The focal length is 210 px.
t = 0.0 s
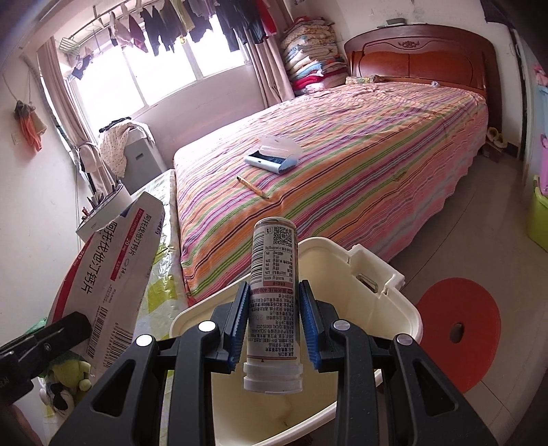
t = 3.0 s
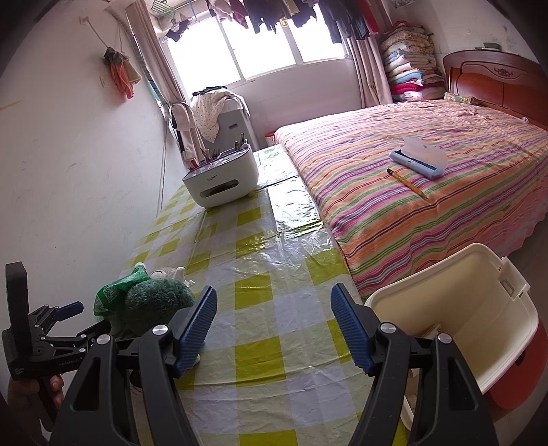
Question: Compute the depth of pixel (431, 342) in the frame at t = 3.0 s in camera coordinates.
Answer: 6.4 centimeters

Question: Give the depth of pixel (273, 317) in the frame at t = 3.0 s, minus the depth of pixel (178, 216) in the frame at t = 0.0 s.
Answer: -26.2 centimeters

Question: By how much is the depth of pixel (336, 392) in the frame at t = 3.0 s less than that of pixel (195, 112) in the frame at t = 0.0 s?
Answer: 209.4 centimeters

